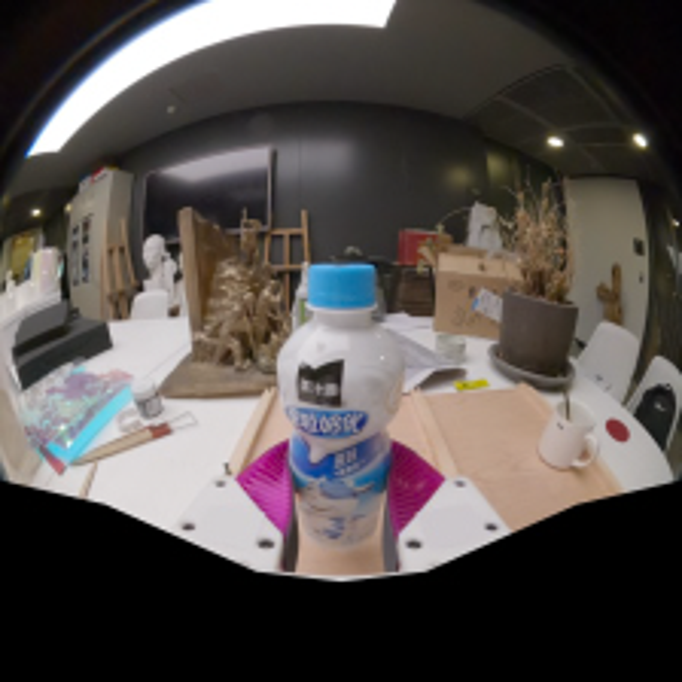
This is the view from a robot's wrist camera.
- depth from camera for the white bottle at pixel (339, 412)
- Around 0.093 meters.
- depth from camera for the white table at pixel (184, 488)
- Around 0.256 meters.
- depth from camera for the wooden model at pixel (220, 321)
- Around 0.544 meters.
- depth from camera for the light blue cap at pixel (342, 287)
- Around 0.092 meters.
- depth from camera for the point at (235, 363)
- Around 0.525 meters.
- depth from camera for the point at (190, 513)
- Around 0.068 meters.
